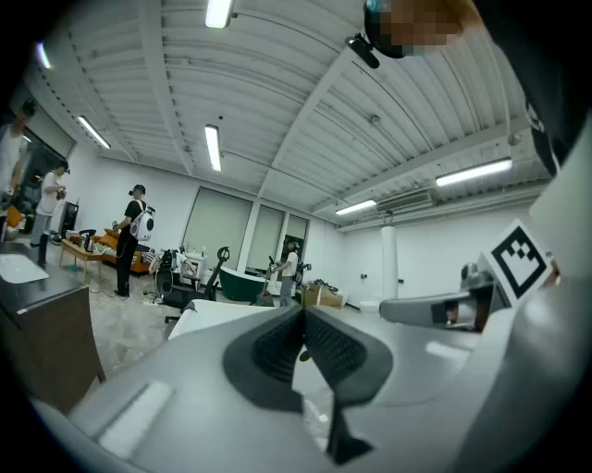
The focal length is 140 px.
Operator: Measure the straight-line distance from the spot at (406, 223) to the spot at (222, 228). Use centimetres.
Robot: Just about 451.7 centimetres.
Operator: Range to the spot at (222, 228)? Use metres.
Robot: It's about 3.284 metres away.
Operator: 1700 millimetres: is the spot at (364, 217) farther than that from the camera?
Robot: yes
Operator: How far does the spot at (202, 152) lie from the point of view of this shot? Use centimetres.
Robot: It's about 221.2 centimetres away.
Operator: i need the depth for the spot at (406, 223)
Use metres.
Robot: I'd say 2.800 metres.
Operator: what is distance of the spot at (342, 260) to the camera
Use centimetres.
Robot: Close to 445.7 centimetres.
